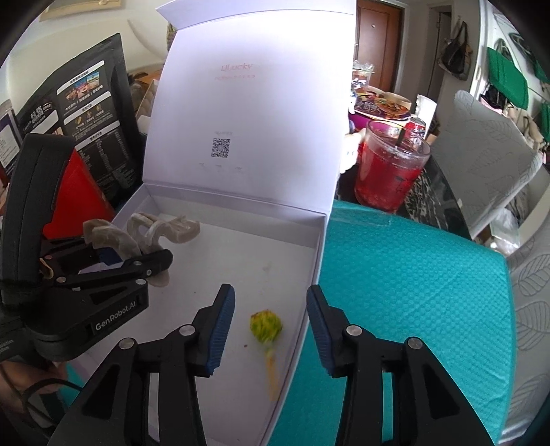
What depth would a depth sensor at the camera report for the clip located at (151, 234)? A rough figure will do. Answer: 151 mm.
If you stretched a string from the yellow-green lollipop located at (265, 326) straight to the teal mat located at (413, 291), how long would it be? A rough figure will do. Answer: 158 mm.
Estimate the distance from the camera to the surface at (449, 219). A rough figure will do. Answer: 256 mm.
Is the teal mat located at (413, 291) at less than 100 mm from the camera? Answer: Nope.
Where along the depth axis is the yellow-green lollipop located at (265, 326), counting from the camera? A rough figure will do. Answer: 158 mm.
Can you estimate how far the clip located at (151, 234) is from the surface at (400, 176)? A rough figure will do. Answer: 258 mm.
